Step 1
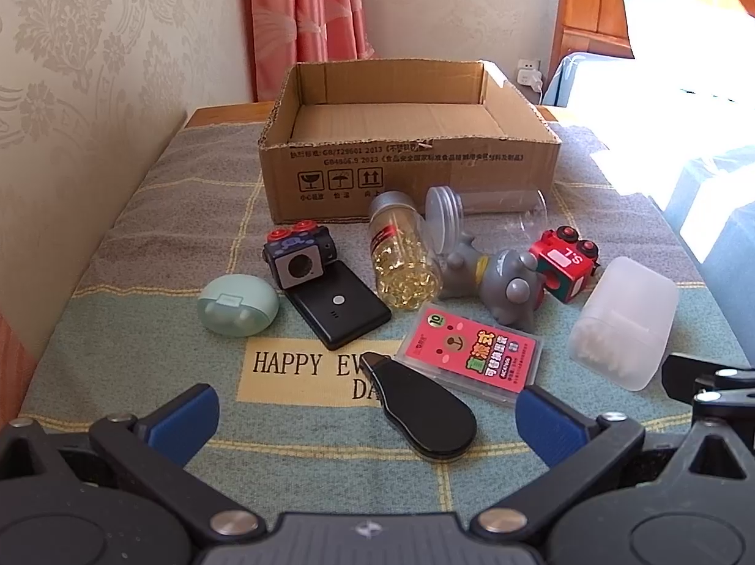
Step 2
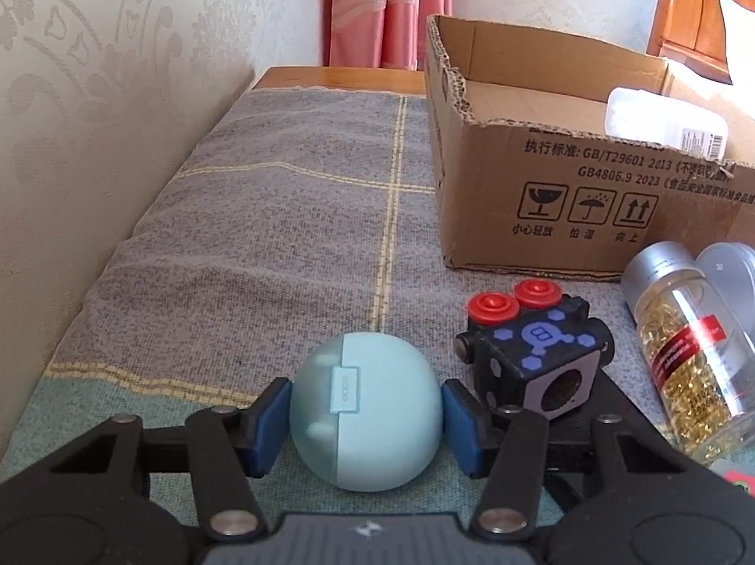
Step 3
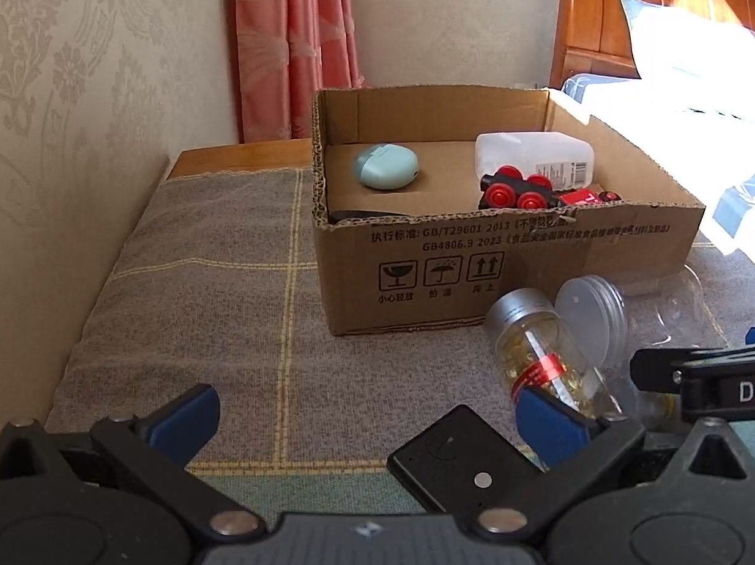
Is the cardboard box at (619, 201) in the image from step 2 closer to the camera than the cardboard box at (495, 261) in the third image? Yes.
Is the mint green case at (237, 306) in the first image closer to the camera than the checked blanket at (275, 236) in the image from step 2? No.
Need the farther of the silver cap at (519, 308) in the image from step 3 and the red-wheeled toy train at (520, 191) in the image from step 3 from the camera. The red-wheeled toy train.
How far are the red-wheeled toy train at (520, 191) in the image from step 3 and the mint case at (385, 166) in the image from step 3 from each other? Approx. 118 millimeters.
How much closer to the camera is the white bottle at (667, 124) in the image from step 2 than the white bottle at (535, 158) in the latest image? 74 millimeters.
